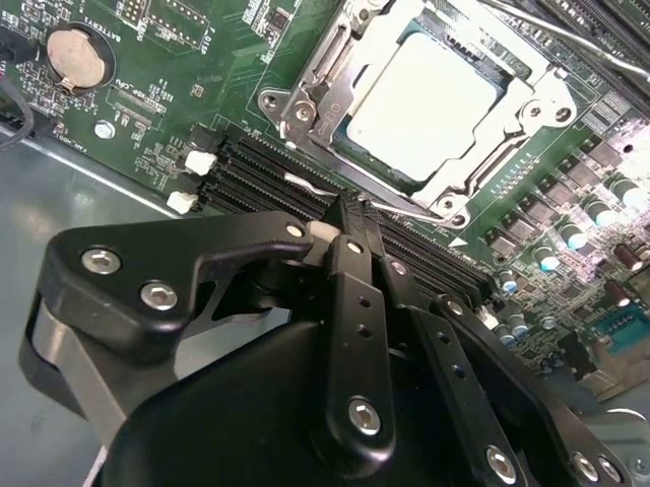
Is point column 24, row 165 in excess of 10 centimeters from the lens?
Yes.

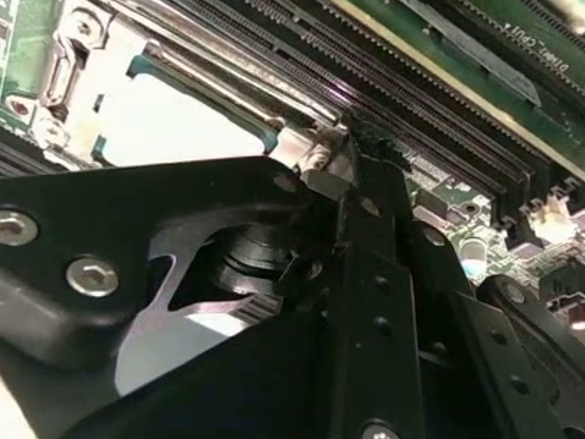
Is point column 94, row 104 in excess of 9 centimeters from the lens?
Yes.

